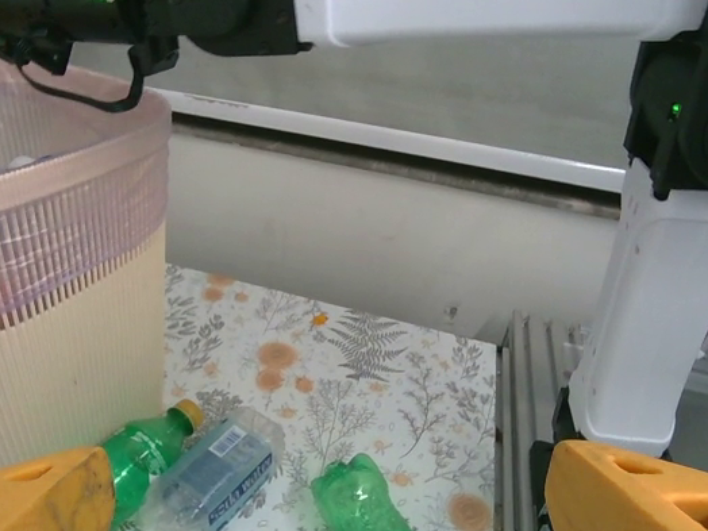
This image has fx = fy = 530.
| measured depth of the surface at (89, 237) (cm) | 34.2 |
| measured depth of the surface at (597, 488) (cm) | 7.9 |
| measured depth of the surface at (470, 433) (cm) | 56.1 |
| measured depth of the surface at (420, 81) (cm) | 66.4 |
| measured depth of the surface at (370, 319) (cm) | 69.9 |
